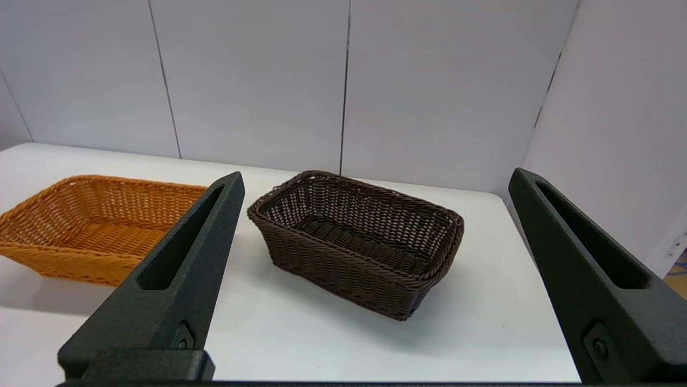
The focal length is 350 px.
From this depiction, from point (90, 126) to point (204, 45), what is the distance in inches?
15.21

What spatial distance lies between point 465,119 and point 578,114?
0.651 ft

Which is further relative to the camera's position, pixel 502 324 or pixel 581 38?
pixel 581 38

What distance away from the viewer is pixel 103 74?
75.5 centimetres

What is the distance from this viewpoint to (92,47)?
2.376 ft

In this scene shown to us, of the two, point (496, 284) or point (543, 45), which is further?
point (543, 45)

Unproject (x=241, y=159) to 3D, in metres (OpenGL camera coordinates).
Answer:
(-0.243, 0.086, -0.819)

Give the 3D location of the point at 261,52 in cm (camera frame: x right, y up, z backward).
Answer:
(-16.3, 28.1, -67.9)

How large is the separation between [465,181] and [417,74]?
257 millimetres

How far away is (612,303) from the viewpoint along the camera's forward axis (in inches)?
2.93

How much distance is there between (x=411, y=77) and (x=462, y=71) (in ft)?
0.30

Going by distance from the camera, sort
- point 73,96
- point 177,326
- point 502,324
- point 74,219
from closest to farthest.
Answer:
1. point 177,326
2. point 502,324
3. point 74,219
4. point 73,96

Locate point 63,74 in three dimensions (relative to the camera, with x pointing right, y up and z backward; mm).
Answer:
(-627, 271, -767)

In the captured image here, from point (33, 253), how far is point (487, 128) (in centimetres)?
75.4

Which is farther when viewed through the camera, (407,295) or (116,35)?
(116,35)

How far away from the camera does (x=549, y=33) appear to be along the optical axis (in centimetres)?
59.1

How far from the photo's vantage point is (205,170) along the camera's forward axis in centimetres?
79.6

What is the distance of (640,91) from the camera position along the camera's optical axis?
0.41m

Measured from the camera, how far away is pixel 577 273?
0.284ft

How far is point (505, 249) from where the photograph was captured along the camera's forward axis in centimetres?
59.5

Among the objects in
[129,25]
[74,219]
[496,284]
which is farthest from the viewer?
[129,25]

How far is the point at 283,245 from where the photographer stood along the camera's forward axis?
1.604ft

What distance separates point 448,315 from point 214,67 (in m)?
0.64
